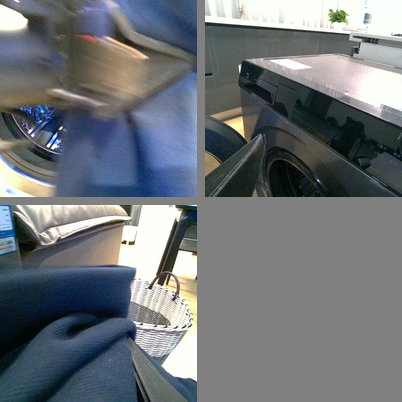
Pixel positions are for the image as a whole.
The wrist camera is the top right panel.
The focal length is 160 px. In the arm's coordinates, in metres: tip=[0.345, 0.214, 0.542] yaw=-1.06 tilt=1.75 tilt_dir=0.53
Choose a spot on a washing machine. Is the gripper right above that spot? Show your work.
Washing machine: at (347, 86)
Where the gripper would land: (317, 195)
Error right in the image ≈ 0.071 m
Error up in the image ≈ 0.274 m
Image right, in the arm's axes = (cos(yaw), sin(yaw)) = (cos(-1.06), sin(-1.06)) = (0.489, -0.872)
Image up, in the arm's axes = (-sin(yaw), cos(yaw)) = (0.872, 0.489)
Move = error right * image right + error up * image up = 0.071 * (0.489, -0.872) + 0.274 * (0.872, 0.489) = (0.274, 0.072) m
Target = tip + move = (0.345, 0.214) + (0.274, 0.072) = (0.619, 0.286) m
Length of the move = sqrt(0.274^2 + 0.072^2) = 0.283 m
Lined up (within 0.02 m)? 0.283 >= 0.02, so no
